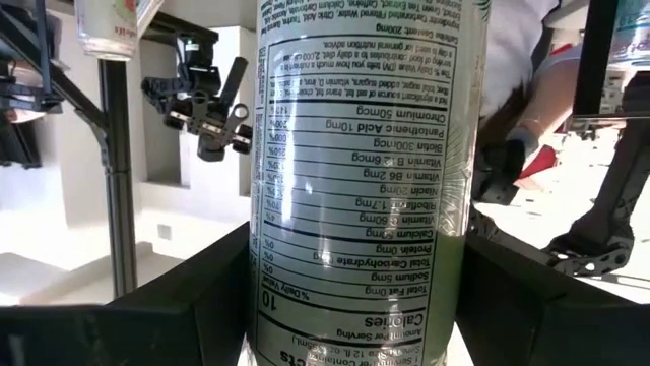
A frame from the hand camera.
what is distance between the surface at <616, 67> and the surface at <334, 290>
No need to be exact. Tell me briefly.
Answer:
Roughly 170 millimetres in a straight line.
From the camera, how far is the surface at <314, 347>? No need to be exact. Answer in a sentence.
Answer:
I'd estimate 72 millimetres.
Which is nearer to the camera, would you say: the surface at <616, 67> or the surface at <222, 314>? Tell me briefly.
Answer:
Looks like the surface at <222, 314>.
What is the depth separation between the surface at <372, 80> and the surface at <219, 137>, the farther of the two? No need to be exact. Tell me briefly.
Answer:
Roughly 664 millimetres.
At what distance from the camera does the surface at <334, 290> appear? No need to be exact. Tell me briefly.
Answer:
Around 70 millimetres.
